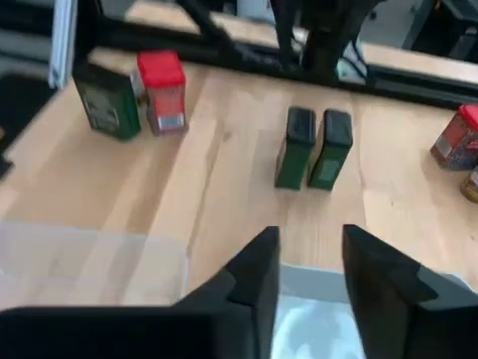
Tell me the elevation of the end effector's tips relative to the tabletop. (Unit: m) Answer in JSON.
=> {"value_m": 0.21}
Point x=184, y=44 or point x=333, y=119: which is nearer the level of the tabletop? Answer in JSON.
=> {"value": "point x=184, y=44"}
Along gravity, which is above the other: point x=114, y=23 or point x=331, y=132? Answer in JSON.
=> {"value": "point x=331, y=132"}
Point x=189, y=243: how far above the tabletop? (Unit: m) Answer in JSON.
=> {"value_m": 0.00}
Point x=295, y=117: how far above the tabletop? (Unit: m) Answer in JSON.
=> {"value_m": 0.08}
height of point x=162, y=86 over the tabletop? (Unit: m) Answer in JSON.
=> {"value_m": 0.08}
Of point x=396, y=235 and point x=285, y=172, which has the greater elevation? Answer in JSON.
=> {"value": "point x=285, y=172"}
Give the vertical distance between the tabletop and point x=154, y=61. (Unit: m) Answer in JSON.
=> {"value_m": 0.08}
